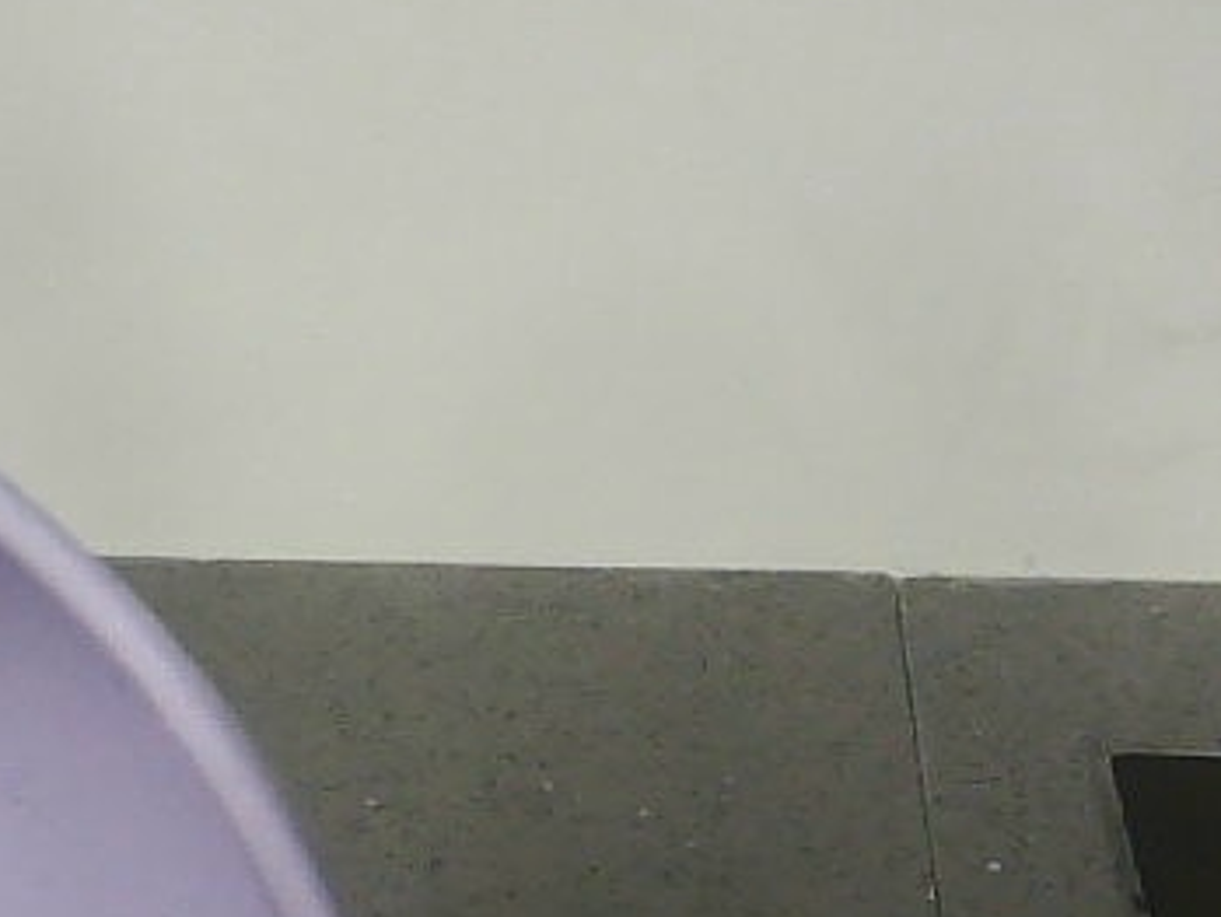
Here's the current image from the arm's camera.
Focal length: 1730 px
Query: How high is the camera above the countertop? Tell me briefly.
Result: It's 15.5 inches up.
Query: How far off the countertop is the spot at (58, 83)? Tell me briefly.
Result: Its height is 7.5 inches.
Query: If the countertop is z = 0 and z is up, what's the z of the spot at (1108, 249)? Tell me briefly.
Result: It's 5.1 inches up.
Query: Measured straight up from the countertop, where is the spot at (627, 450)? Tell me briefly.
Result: Its height is 2.0 inches.
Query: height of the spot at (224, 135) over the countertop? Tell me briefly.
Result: Its height is 6.8 inches.
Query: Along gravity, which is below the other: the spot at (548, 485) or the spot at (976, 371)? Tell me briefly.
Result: The spot at (548, 485) is lower.
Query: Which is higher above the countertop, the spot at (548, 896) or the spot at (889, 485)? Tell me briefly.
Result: The spot at (889, 485) is higher.
